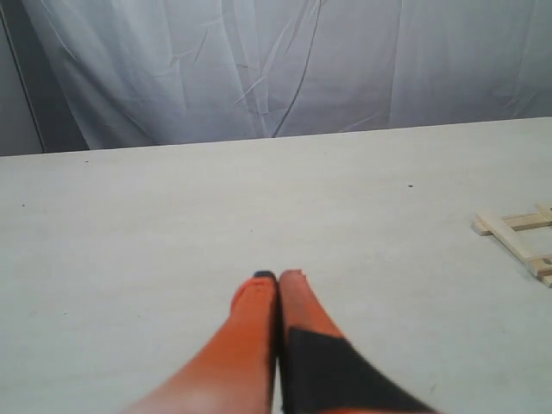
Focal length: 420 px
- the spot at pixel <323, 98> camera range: 834 mm
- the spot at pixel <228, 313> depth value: 368 mm
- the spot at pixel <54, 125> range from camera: 925 mm
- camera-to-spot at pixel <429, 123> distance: 883 mm
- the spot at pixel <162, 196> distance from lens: 543 mm
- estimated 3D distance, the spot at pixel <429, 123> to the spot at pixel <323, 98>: 232 mm
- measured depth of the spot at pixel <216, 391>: 64 mm
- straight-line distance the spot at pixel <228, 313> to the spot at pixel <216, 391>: 316 mm
